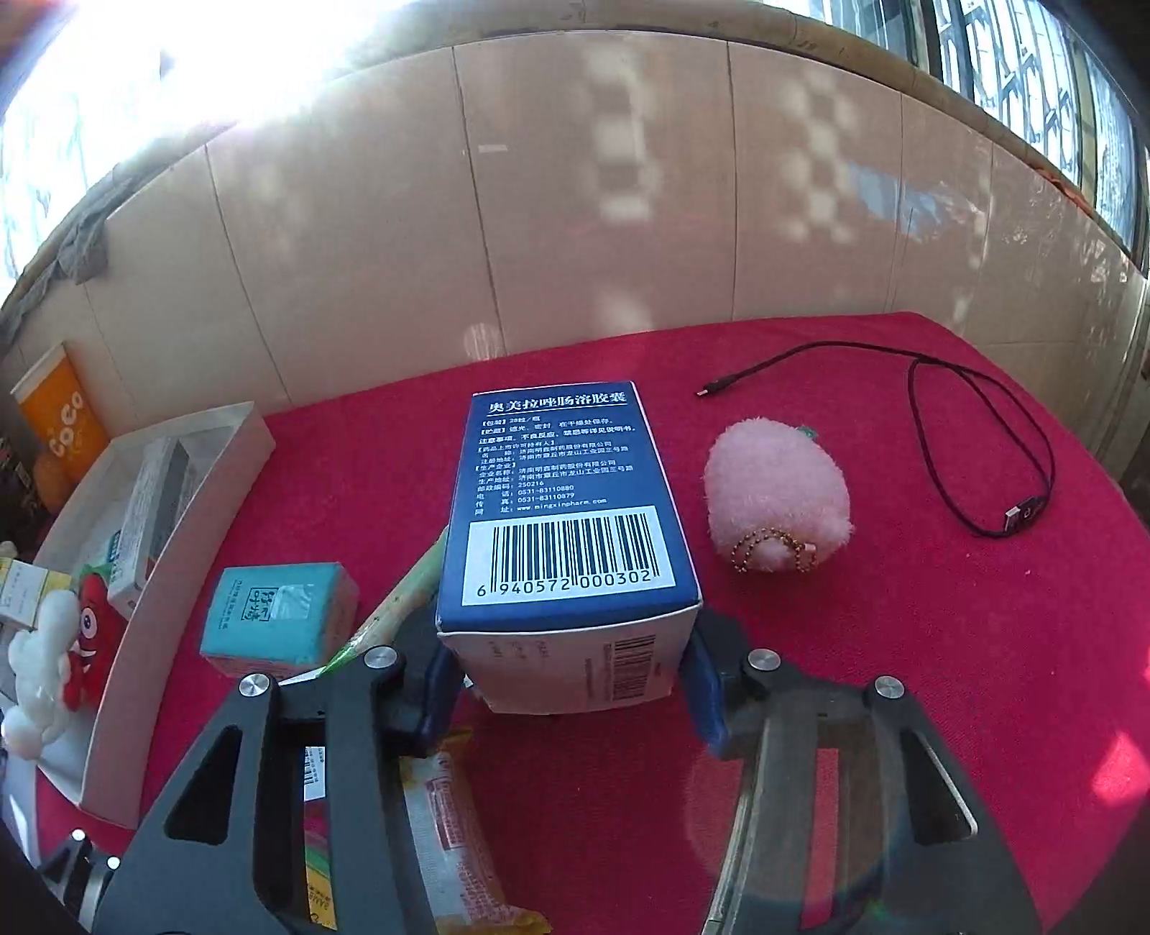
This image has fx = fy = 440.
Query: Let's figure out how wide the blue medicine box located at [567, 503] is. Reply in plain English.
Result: The blue medicine box located at [567, 503] is roughly 5.0cm across.
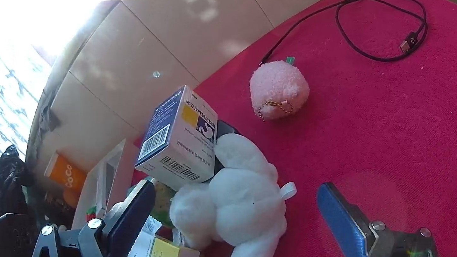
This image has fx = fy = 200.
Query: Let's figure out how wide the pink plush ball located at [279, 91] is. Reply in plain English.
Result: The pink plush ball located at [279, 91] is roughly 6.0cm across.
